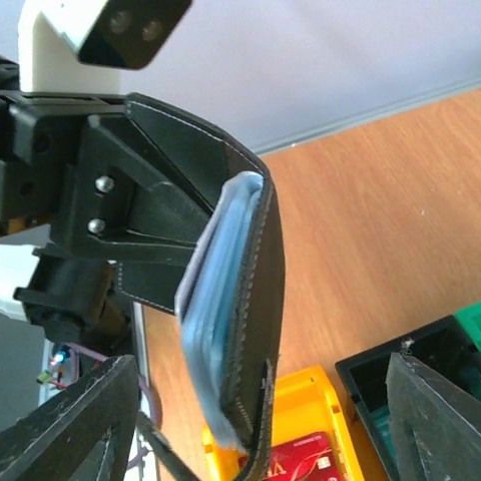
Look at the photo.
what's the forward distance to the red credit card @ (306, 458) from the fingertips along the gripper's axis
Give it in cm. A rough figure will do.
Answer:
The red credit card @ (306, 458) is 17 centimetres ahead.
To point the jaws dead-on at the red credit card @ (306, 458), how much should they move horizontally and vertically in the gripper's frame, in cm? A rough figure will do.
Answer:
To line the gripper up with the red credit card @ (306, 458) in its own frame, it should move 4 centimetres to the right and 28 centimetres down.
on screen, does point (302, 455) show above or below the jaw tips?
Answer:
Point (302, 455) appears below the jaw tips in the photo.
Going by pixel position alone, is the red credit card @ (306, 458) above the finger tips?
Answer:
No.
